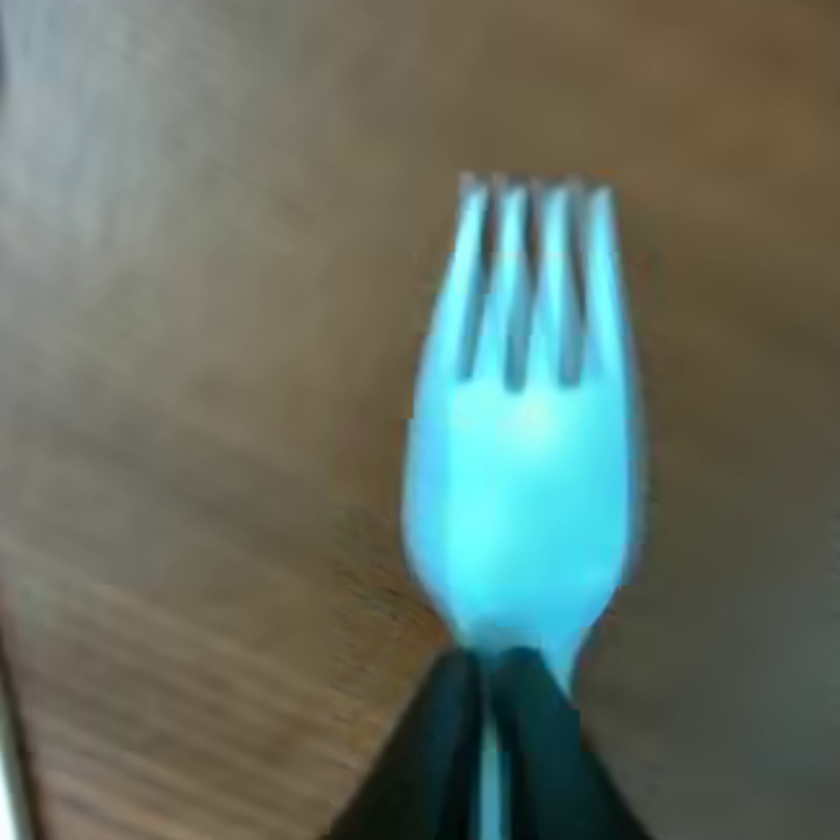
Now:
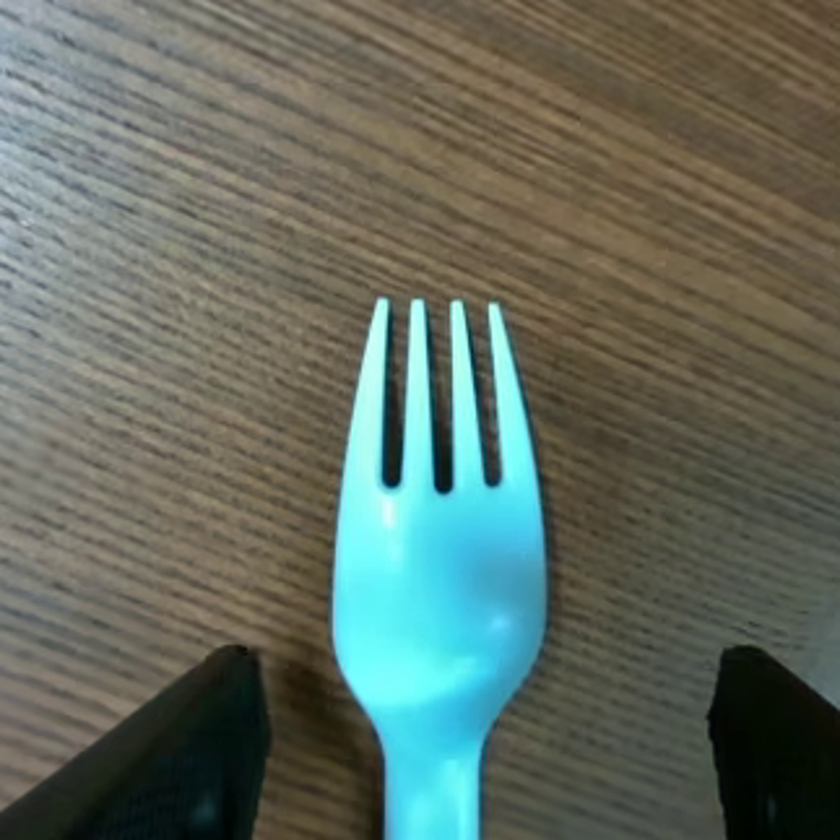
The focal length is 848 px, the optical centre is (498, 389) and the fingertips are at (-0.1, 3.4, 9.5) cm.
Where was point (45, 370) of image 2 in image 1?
[216, 232]
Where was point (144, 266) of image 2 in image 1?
[313, 131]
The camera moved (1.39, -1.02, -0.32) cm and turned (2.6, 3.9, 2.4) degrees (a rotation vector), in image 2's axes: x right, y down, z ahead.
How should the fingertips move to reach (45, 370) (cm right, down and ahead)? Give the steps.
Same point in image 1: (216, 232)
Lens distortion: small
Without the rotation = (216, 232) rotated by (-2.6, -3.9, -2.4) degrees = (147, 281)
Disparity in x = 147 - 45 = 102 px
Pixels from centre = 147 - 498 = -351 px
Depth = (focal length * move right - pixels from centre * move ahead) / disparity = (848 * 1.39 - (-351) * (-0.32)) / 102 = (1178.72 - 112.32) / 102 = 1066.4 / 102 = 10.5 cm
Right of the camera = (x - centre x) * depth / focal length = (45 - 498) * 10.5 / 848 = -5.6 cm
Down from the camera = (y - centre y) * depth / focal length = (370 - 389) * 10.5 / 848 = -0.2 cm
Offset = (right, down, depth) - fingertips = (-5.6, -0.2, 10.5) - (-0.1, 3.4, 9.5) = (-5.5, -3.6, 1.0) cm
Between the fingers? no
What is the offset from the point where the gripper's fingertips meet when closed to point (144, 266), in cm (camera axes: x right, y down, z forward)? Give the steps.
Same point in image 1: (313, 131)
Lens distortion: small
Without the rotation = (313, 131) rotated by (-2.6, -3.9, -2.4) degrees = (244, 178)
Disparity in x = 244 - 144 = 100 px
Pixels from centre = 244 - 498 = -254 px
Depth = (focal length * move right - pixels from centre * move ahead) / disparity = (848 * 1.39 - (-254) * (-0.32)) / 100 = (1178.72 - 81.28) / 100 = 1097.44 / 100 = 11.0 cm
Right of the camera = (x - centre x) * depth / focal length = (144 - 498) * 11.0 / 848 = -4.6 cm
Down from the camera = (y - centre y) * depth / focal length = (266 - 389) * 11.0 / 848 = -1.6 cm
Offset = (right, down, depth) - fingertips = (-4.6, -1.6, 11.0) - (-0.1, 3.4, 9.5) = (-4.5, -5.0, 1.5) cm
Between the fingers? no
